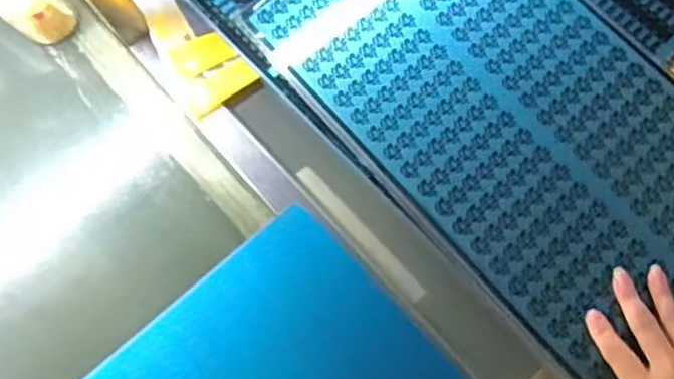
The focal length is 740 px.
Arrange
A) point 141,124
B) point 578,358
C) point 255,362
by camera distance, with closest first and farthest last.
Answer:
point 578,358
point 255,362
point 141,124

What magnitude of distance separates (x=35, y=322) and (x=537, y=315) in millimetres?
415

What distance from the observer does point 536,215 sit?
62.0cm

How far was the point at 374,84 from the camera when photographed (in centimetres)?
67.2

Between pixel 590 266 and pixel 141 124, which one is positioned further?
pixel 141 124

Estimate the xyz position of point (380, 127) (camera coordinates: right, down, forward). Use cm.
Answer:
(4.0, -5.6, 65.9)

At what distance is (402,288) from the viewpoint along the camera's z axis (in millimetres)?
627

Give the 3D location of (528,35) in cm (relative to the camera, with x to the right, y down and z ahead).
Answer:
(18.1, -14.5, 66.9)

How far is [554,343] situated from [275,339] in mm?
230

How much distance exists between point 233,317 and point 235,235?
0.229ft

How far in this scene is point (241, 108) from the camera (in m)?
0.69

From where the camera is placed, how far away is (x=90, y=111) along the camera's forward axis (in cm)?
71.4

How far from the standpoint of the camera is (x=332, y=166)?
2.167ft

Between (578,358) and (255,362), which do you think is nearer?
(578,358)

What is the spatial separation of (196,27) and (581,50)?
36.5cm

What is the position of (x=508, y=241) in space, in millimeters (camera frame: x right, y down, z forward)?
(146, 45, 615)

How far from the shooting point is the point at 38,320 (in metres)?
0.67

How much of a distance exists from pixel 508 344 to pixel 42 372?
38.2cm

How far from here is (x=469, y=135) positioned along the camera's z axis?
64.8cm

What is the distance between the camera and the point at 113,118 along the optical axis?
27.98 inches

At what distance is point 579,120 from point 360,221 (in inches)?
8.52

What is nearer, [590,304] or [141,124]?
[590,304]

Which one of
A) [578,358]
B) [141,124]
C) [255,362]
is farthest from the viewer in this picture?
[141,124]
